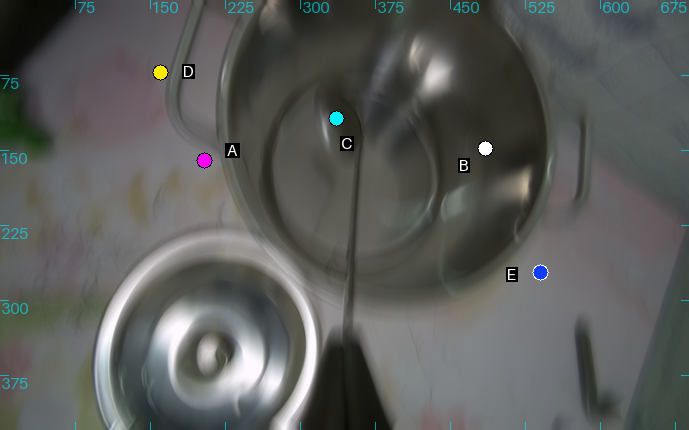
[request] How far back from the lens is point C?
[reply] 9.4 in.
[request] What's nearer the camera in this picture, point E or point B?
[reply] Point B.
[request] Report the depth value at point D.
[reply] 12.8 in.
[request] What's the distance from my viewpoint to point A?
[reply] 12.7 in.
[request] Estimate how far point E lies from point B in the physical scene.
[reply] 9.5 in.
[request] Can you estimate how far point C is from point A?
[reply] 7.8 in.
